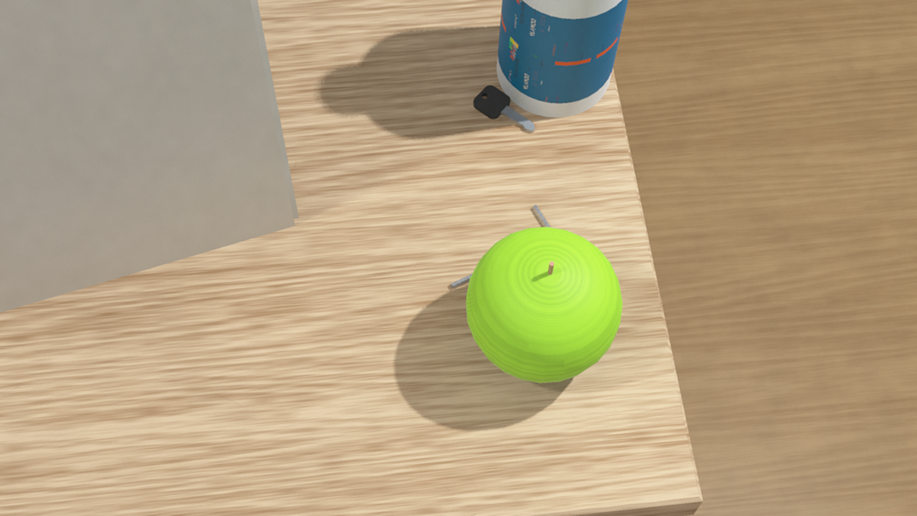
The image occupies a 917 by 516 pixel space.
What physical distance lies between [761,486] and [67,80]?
1.07 m

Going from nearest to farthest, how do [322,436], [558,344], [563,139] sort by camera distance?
[558,344] → [322,436] → [563,139]

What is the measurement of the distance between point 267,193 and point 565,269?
0.17 metres

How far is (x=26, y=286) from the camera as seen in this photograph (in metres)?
0.67

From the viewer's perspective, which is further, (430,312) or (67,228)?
(430,312)

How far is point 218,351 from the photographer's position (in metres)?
0.67

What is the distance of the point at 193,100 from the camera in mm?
576

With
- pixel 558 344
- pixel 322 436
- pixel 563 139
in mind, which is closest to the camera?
pixel 558 344

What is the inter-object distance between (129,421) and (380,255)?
0.533 ft

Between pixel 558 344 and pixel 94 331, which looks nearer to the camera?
pixel 558 344

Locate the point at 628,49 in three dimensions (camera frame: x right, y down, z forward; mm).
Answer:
(229, -281, 1680)

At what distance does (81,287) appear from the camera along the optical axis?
688 mm

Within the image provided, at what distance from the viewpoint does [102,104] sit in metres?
0.56

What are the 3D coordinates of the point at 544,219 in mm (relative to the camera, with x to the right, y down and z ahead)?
(49, -22, 712)

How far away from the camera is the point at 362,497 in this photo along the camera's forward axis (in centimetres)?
63.9

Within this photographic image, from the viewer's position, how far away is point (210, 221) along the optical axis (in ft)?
2.21

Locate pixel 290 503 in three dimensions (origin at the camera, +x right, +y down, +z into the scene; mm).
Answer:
(-86, 125, 637)

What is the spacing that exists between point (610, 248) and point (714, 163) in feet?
3.06

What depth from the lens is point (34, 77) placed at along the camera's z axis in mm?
525

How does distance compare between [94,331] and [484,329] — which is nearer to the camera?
[484,329]

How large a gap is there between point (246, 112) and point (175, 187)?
64 mm

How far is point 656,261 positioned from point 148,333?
953mm

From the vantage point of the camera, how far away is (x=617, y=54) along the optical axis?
5.500 feet
